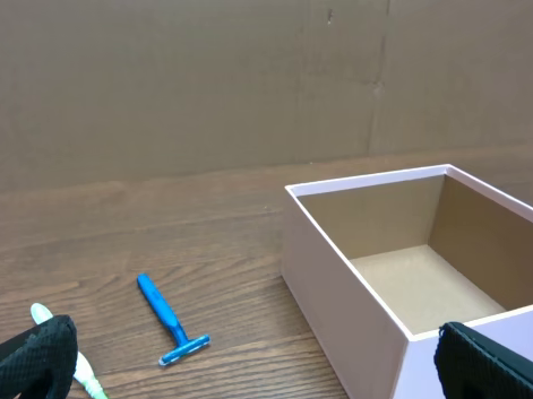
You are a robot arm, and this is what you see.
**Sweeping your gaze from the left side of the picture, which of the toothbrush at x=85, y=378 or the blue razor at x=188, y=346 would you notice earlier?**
The toothbrush.

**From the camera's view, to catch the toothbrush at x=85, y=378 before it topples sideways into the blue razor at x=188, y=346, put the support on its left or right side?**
Right.

